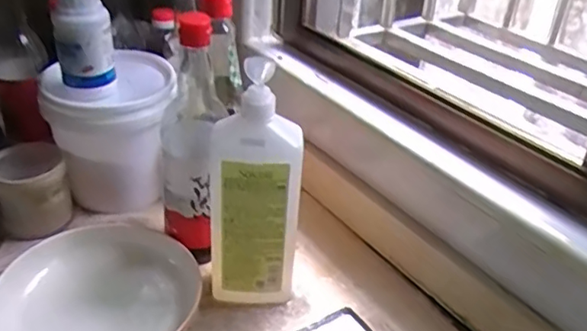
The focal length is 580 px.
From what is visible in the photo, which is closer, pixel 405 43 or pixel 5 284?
pixel 5 284

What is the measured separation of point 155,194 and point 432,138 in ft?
1.138

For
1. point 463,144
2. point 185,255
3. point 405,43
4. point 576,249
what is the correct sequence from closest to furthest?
1. point 576,249
2. point 185,255
3. point 463,144
4. point 405,43

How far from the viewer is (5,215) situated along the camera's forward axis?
679mm

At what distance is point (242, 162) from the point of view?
20.38 inches

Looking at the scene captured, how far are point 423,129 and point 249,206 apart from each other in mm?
229

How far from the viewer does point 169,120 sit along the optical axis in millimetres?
610

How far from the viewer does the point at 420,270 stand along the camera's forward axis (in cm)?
65.9

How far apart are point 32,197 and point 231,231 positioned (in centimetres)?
25.2

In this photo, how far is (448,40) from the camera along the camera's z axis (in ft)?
3.656

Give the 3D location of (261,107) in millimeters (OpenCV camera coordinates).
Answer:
(-29, -52, 517)

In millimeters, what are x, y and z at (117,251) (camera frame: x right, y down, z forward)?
(-193, 94, 641)

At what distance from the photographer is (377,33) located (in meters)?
1.014

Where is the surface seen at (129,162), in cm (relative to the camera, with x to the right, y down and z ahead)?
(-20.2, -0.3, 71.8)

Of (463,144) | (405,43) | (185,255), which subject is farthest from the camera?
(405,43)

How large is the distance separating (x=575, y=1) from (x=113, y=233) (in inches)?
86.85

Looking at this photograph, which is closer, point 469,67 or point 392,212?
point 392,212

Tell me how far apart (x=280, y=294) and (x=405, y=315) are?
0.135m

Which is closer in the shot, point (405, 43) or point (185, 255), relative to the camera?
point (185, 255)

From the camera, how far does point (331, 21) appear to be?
92.9cm

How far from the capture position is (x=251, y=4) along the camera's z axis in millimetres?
814

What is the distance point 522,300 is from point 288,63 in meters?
0.434

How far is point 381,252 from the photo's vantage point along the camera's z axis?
2.271ft
